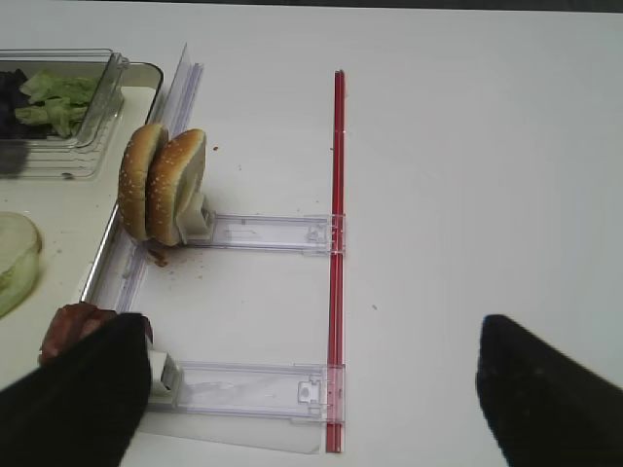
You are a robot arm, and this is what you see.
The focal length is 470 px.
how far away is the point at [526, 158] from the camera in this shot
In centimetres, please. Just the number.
46.2

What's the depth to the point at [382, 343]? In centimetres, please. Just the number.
35.0

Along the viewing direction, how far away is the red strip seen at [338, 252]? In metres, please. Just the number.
0.397

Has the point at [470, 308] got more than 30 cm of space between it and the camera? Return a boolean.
True

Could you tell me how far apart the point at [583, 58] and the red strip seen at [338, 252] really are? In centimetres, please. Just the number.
39.6

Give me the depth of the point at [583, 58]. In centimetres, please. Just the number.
55.6

